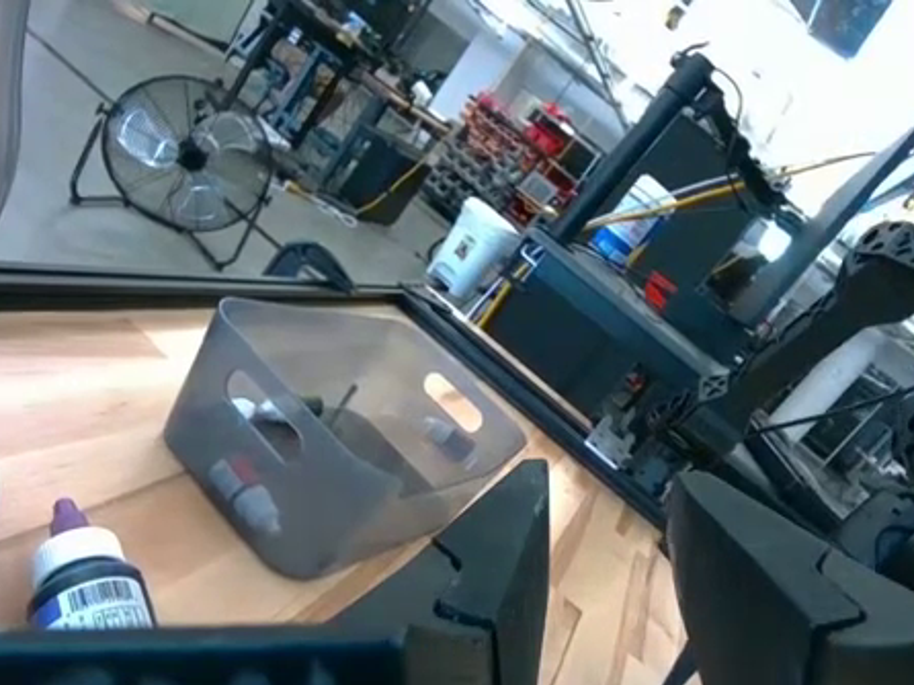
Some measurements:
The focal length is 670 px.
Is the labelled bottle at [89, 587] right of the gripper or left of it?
Left.
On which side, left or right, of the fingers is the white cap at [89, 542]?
Left.
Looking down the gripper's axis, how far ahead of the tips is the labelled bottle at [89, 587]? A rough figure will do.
8 cm.
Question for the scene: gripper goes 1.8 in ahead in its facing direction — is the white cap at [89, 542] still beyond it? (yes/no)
Yes.
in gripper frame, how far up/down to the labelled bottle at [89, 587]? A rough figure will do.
Down by 8 cm.
